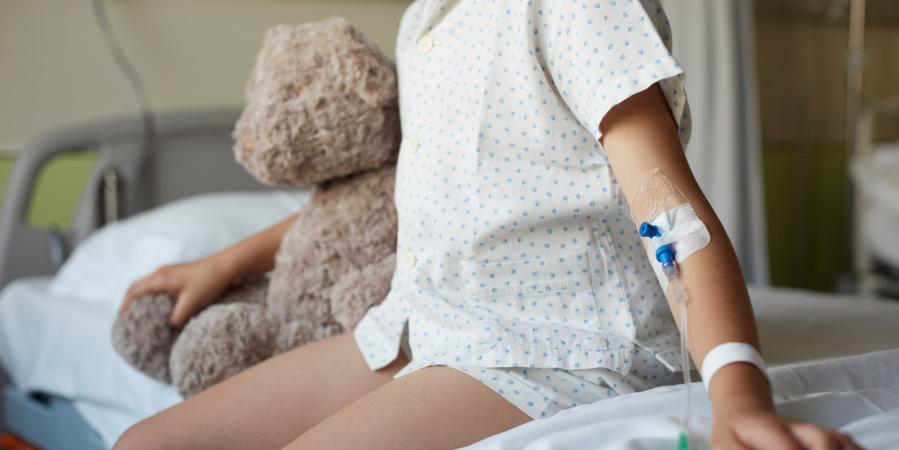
1. If you measured from the camera, would the pajama shorts seen at column 568, row 382 or the medical tape seen at column 677, row 237 be closer?
medical tape
2. what is distance between the medical tape seen at column 677, row 237 and the pajama shorts seen at column 568, row 382
[inches]
7.0
3. How far into the scene is the surface at column 687, row 267, counting from the camera? [inches]
26.6
4. Depth of the surface at column 225, row 357 from the viewer? [inches]
38.6
